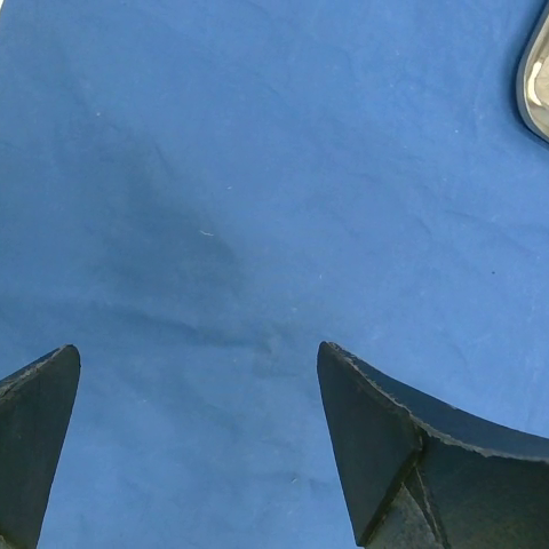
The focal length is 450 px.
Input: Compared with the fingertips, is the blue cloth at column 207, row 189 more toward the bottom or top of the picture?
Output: top
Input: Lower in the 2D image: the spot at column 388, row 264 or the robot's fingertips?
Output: the robot's fingertips
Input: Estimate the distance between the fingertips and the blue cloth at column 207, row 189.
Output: about 0.110 m
